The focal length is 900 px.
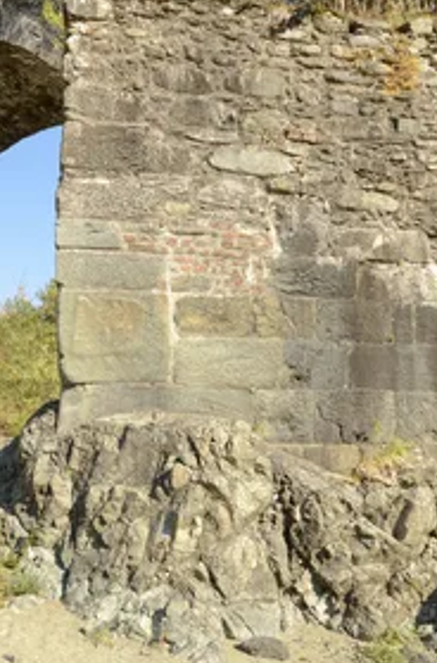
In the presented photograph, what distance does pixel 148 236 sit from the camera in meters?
4.50

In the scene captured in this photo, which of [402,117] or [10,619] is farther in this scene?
[402,117]

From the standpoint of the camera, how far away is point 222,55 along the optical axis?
15.2ft

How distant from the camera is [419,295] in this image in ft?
15.2

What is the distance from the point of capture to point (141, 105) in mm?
4552

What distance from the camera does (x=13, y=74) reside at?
9351 mm

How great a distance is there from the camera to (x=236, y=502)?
4.06 meters

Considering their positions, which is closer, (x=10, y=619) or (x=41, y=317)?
(x=10, y=619)

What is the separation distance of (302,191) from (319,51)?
78 centimetres

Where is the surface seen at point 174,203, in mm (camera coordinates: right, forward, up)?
(-223, 4532, 655)

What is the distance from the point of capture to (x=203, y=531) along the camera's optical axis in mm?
4001

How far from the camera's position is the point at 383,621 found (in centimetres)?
399

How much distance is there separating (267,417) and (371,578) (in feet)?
2.85

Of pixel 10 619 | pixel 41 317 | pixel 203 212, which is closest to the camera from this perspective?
pixel 10 619

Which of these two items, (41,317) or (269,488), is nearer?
(269,488)

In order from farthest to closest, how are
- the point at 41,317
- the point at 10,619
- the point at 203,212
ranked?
the point at 41,317
the point at 203,212
the point at 10,619

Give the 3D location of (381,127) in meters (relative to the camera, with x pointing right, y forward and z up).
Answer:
(0.85, 4.70, 1.07)

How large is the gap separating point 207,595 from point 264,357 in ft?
3.79

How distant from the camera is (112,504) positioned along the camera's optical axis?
4.07 metres

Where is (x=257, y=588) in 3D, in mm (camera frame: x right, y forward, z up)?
(153, 4017, -1063)

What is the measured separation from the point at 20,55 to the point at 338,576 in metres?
6.55

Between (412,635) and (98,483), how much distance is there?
144 centimetres

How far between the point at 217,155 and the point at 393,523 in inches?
75.9
